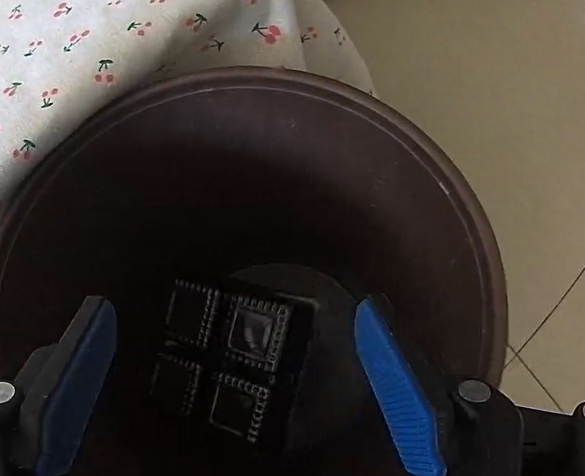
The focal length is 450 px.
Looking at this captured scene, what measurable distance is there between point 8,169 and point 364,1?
59.2cm

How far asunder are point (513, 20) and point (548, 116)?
0.594 ft

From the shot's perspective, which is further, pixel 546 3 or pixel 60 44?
pixel 546 3

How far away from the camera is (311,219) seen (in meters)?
0.341

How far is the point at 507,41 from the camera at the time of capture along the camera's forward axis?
0.577 meters

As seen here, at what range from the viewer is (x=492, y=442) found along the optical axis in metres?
0.069

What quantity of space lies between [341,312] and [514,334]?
0.661ft

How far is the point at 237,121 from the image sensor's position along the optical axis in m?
0.255

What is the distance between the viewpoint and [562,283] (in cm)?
46.5

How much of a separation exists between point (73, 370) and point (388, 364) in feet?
0.223

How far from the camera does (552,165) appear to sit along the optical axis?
20.14 inches

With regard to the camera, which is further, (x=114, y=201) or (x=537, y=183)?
(x=537, y=183)

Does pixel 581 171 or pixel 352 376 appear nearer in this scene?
pixel 352 376

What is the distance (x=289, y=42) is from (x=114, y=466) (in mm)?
282

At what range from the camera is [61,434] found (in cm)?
7.1

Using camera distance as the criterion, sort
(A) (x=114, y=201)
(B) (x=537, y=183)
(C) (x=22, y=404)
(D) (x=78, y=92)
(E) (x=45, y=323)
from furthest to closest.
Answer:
(B) (x=537, y=183), (A) (x=114, y=201), (E) (x=45, y=323), (D) (x=78, y=92), (C) (x=22, y=404)

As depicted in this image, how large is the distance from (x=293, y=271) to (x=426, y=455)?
40.1cm

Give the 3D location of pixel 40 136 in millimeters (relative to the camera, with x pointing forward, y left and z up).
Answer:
(196, 126, 49)

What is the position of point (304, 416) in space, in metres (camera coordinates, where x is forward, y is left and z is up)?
(0.418, -0.015, -0.175)

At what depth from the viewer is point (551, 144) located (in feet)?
1.708

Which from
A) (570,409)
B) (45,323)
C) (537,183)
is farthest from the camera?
(537,183)

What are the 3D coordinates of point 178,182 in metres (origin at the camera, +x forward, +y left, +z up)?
(0.285, 0.074, 0.036)

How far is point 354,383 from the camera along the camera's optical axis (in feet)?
1.414
